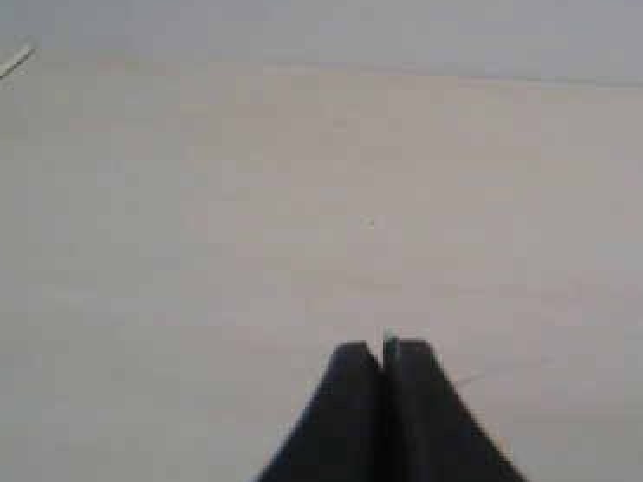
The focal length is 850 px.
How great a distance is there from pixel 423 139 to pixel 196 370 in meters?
0.27

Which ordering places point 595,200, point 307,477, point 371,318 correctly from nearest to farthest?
point 307,477 < point 371,318 < point 595,200

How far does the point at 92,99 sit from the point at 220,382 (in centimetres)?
34.4

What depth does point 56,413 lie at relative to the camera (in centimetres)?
40.1

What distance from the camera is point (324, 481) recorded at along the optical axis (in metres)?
0.08

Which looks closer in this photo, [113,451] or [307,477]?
[307,477]

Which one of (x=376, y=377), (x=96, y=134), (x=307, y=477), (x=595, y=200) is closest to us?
(x=307, y=477)

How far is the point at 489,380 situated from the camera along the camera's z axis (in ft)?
1.34

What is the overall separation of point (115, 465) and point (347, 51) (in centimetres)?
43.0

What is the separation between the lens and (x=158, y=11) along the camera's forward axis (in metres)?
0.72

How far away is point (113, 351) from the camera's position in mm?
434

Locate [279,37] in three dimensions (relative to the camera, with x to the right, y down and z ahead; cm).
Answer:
(-3.5, -17.1, 71.0)

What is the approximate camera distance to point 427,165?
577 mm

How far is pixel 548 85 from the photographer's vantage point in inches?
26.83

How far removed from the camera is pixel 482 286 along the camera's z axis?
466mm

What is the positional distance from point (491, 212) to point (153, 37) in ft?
1.19

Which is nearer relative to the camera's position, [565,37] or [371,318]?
[371,318]

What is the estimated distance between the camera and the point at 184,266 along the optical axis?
0.49 meters

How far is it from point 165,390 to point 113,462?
0.141 ft

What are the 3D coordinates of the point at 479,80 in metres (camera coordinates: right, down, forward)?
(0.130, -0.132, 0.690)

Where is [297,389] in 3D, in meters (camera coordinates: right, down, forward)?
(-0.011, 0.069, 0.408)

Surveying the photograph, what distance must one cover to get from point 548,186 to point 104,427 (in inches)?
12.39

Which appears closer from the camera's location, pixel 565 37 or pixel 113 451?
pixel 113 451
